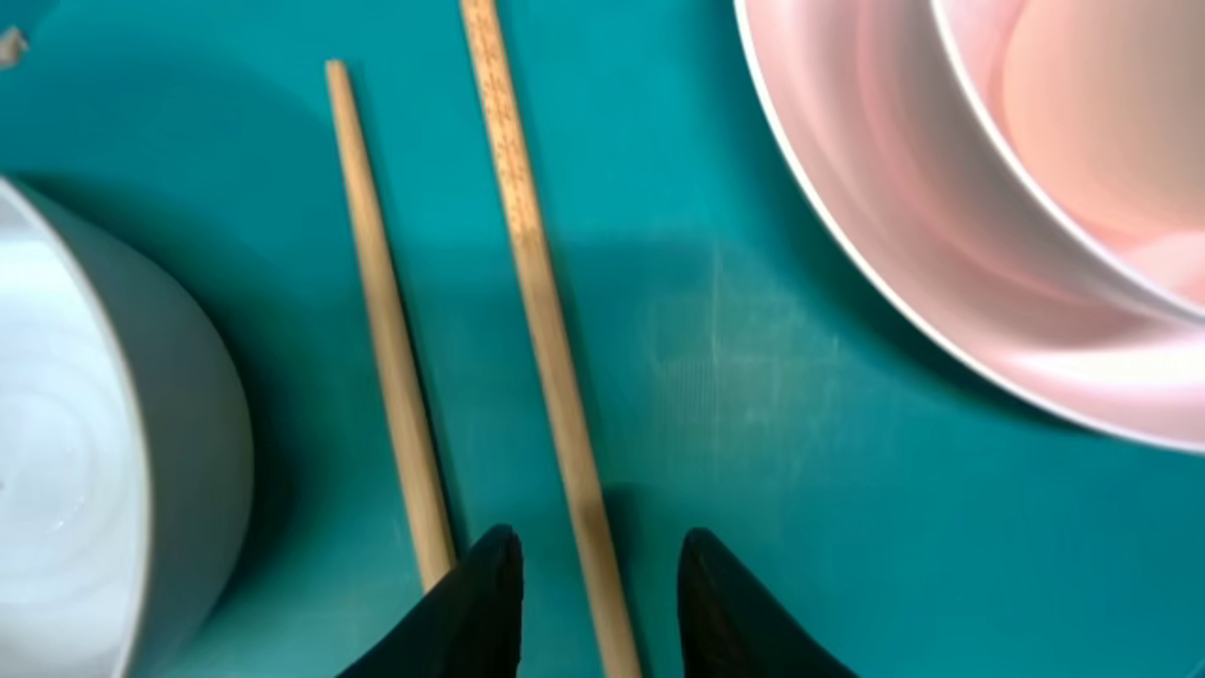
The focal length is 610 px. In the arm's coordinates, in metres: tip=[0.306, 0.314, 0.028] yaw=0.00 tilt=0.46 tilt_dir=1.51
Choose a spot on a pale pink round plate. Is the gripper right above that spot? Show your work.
Pale pink round plate: pixel (1102, 364)
Going straight down, the gripper lands at: (592, 511)
Offset right in the image ≈ 0.099 m
Offset up in the image ≈ 0.030 m
Image right, in the arm's axes = (cos(yaw), sin(yaw)) = (cos(0.00), sin(0.00)) = (1.000, 0.000)
Image up, in the arm's axes = (-sin(yaw), cos(yaw)) = (0.000, 1.000)
Move = offset right × image right + offset up × image up = 0.099 × (1.000, 0.000) + 0.030 × (0.000, 1.000) = (0.099, 0.030) m
New position = tip + move = (0.306, 0.314) + (0.099, 0.030) = (0.405, 0.344) m
Distance to move = √(0.099² + 0.030²) = 0.103 m
Lined up (within 0.02 m)? 0.103 ≥ 0.02, so no
